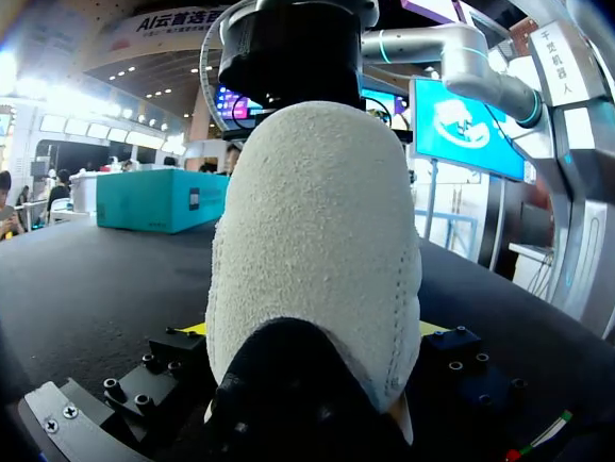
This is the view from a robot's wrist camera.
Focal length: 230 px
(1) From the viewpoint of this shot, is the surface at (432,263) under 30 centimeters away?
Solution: no
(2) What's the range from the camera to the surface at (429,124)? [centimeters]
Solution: 129.0 centimeters
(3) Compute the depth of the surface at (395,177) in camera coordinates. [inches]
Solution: 2.6 inches
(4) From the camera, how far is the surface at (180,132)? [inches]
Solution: 222.6 inches
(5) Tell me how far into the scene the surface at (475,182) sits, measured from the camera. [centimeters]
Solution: 264.2 centimeters
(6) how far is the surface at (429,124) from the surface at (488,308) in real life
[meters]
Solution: 1.532 meters
